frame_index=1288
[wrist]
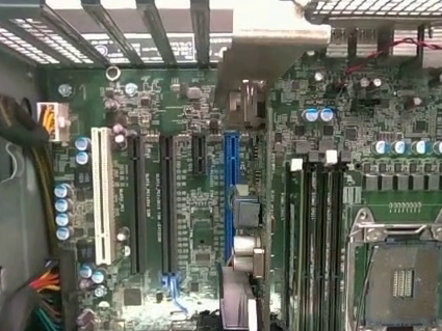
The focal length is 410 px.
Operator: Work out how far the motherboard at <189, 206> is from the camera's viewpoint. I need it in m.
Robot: 0.267
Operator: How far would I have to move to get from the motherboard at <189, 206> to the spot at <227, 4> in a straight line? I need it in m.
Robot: 0.139
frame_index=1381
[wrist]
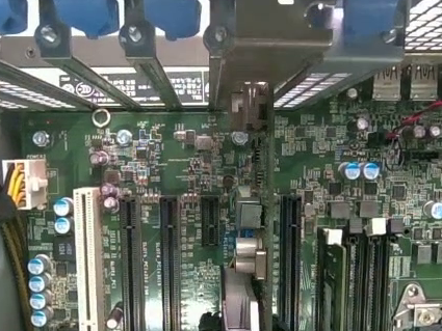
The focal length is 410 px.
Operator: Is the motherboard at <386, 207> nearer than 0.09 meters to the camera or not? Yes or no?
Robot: No
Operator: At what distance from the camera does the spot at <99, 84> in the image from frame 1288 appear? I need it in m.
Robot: 0.264
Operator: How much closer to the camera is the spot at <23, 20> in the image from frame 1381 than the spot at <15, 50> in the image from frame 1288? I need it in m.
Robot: 0.121
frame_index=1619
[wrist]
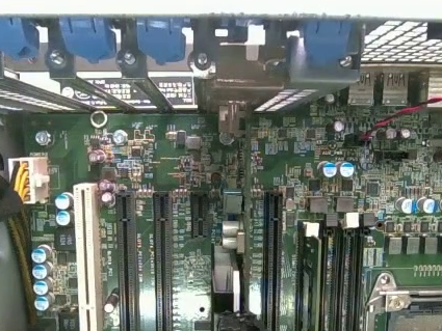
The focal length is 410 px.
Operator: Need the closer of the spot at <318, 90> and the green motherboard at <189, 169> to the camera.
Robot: spot at <318, 90>
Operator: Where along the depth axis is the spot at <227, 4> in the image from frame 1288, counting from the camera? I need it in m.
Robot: 0.163
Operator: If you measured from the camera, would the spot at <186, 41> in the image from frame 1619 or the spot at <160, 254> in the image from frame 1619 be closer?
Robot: spot at <186, 41> in the image from frame 1619
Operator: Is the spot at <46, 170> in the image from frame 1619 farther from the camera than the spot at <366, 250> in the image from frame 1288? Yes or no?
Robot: No
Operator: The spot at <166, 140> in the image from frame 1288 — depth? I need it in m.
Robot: 0.257
